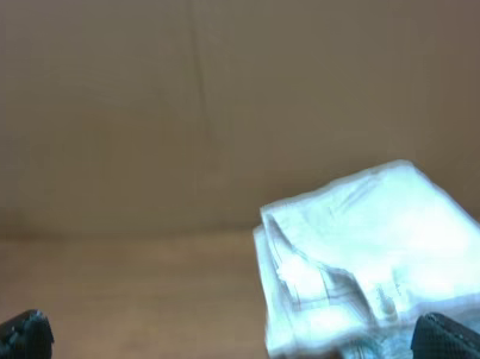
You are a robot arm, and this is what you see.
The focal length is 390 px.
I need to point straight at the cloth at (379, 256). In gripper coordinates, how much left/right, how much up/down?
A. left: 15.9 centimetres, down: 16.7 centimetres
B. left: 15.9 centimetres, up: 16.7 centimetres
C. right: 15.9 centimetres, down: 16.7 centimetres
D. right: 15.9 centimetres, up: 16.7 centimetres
C.
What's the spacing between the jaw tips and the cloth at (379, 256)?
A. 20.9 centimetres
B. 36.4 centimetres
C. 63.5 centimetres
B.
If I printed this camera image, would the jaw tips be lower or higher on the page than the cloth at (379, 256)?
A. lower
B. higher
A.
